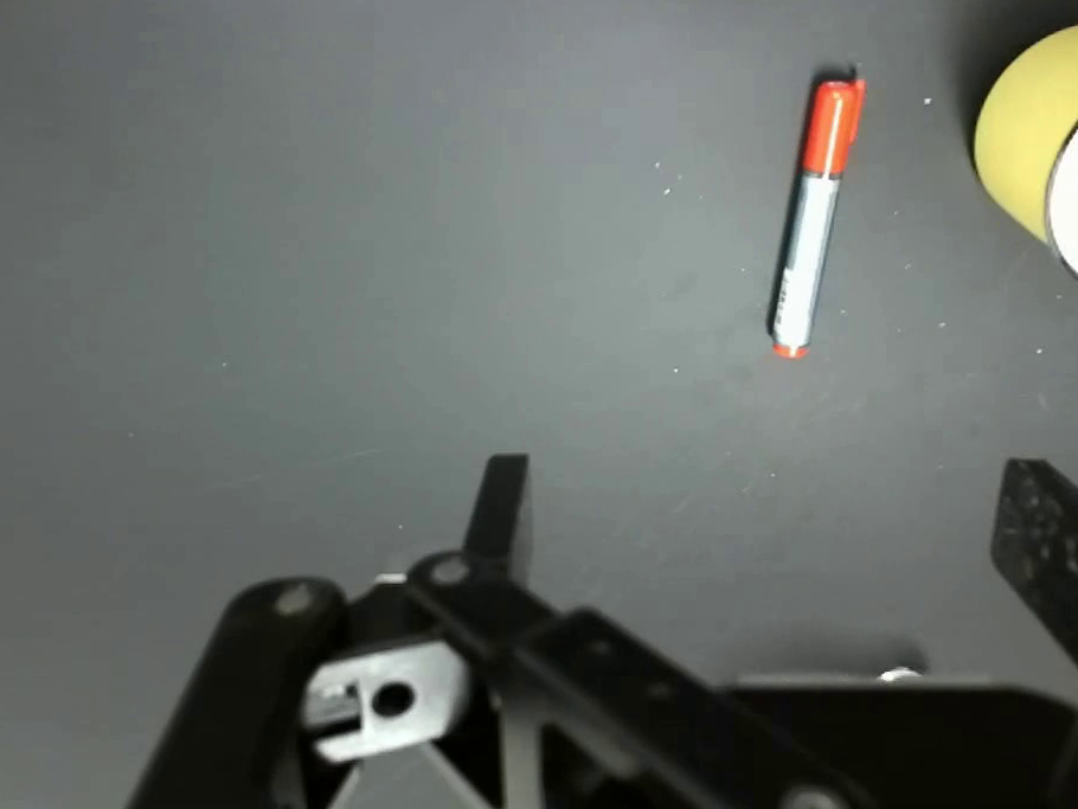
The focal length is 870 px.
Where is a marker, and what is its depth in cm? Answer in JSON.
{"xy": [841, 94], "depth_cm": 37.3}
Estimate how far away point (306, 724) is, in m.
0.098
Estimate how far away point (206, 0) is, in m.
0.355
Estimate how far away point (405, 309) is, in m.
0.429
